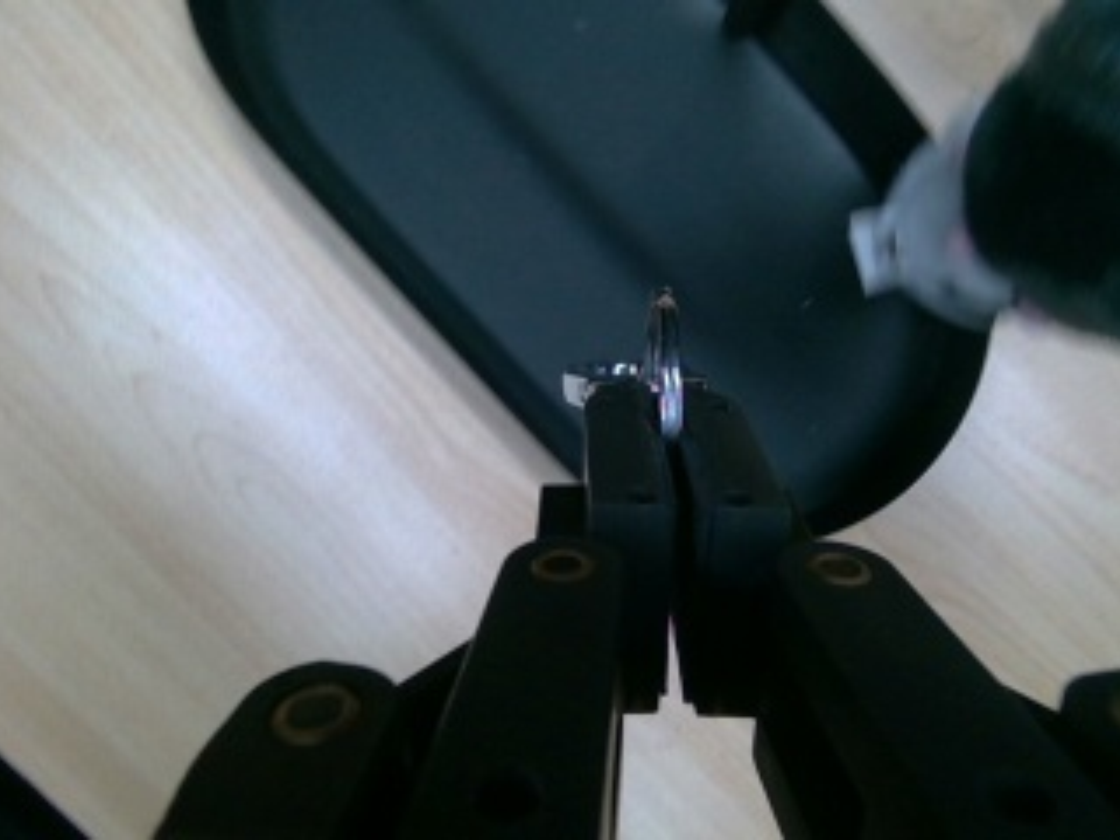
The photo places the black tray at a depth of 10 inches.
